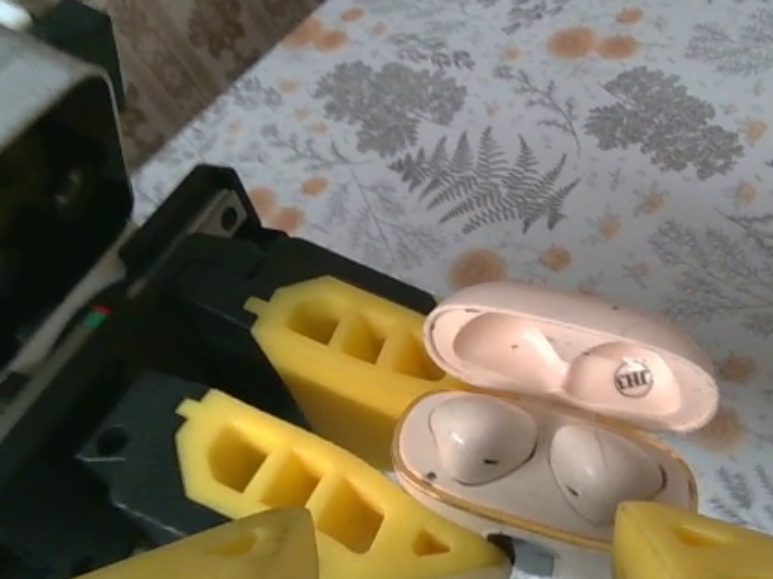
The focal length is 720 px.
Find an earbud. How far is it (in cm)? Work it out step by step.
Location: (484, 438)
Edge pixels: (437, 449), (534, 423)
Size in pixels = √((534 - 437)² + (449 - 423)²) = 100 px
Real size ≈ 1.7 cm
Distance = focal length · real size / size in pixels = 720 · 1.7 / 100 = 12.2 cm
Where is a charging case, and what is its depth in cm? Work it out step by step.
Location: (551, 357)
Edge pixels: (519, 565), (591, 296)
Size in pixels = √((591 - 519)² + (565 - 296)²) = 278 px
Real size ≈ 5.0 cm
Distance = focal length · real size / size in pixels = 720 · 5.0 / 278 = 12.9 cm
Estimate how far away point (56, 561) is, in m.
0.133
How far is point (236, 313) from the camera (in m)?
0.146
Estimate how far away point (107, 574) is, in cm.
7.2
